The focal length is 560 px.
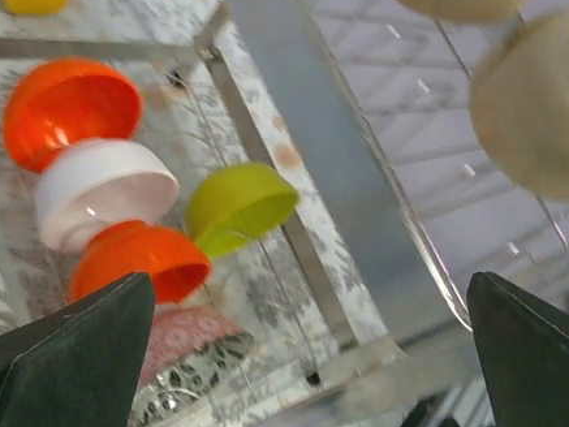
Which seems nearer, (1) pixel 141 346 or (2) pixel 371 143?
(1) pixel 141 346

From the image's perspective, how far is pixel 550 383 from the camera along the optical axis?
3.78 inches

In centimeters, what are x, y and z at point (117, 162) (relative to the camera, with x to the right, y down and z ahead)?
(-12.1, -3.8, 41.7)

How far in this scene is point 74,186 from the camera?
0.405 metres

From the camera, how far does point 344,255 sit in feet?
2.347

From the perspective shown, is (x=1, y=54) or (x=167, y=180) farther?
(x=1, y=54)

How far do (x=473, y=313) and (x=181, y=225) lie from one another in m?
0.432

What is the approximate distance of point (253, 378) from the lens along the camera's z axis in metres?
0.559

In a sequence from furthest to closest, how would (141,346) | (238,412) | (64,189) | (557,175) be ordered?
1. (238,412)
2. (64,189)
3. (557,175)
4. (141,346)

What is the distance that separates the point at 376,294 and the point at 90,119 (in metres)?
0.342

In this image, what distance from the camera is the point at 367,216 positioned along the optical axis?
200mm

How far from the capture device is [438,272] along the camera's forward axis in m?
0.190

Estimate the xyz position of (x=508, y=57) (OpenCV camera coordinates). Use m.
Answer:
(0.124, -0.086, 0.299)

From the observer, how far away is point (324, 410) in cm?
28.1

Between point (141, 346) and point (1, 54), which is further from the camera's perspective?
point (1, 54)

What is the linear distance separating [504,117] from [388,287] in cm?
15.1

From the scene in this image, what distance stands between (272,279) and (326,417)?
1.155 feet

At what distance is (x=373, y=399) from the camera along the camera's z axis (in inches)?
8.84

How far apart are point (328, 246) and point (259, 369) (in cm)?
19.6

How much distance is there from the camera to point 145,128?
62.2cm

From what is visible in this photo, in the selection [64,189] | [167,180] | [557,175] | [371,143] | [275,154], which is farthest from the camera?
[275,154]

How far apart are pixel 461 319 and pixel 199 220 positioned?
1.091 feet

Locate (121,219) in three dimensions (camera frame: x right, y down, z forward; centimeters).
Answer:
(-12.7, 0.4, 44.9)
